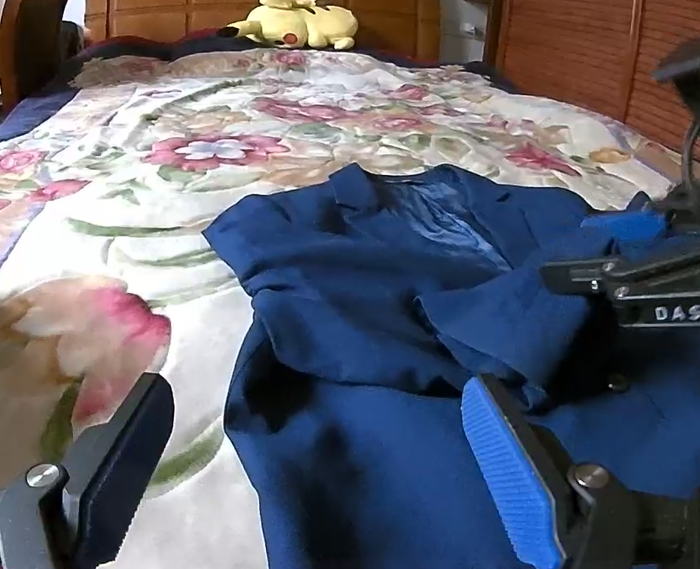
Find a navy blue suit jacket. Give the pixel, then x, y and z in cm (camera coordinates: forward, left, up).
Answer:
(404,421), at (22.1, -2.7, -6.6)

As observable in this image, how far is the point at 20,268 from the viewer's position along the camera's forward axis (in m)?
0.320

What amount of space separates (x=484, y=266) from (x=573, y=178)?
371mm

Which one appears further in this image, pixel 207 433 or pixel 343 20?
pixel 343 20

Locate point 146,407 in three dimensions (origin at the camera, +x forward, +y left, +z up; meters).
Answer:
(0.095, 0.045, -0.028)

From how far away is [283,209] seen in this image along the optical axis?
0.398 m

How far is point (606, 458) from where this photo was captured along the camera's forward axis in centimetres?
20.4

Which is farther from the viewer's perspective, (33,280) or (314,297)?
(33,280)

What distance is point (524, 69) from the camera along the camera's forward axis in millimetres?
1399

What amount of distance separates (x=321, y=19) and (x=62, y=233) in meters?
1.344

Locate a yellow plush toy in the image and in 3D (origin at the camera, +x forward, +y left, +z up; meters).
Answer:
[298, 21], at (1.378, 0.160, 0.869)

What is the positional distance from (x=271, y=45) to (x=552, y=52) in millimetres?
914

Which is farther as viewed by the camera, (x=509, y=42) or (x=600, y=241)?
(x=509, y=42)

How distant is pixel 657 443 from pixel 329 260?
24.1cm

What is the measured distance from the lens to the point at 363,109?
956 millimetres

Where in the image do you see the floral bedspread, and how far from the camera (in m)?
(191, 162), 0.552 m

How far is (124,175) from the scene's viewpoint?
504 millimetres

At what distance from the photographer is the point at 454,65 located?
155.8 centimetres

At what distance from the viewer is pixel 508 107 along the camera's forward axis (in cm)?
100.3

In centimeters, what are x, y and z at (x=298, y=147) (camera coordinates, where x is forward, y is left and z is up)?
(64.1, 7.2, 19.3)
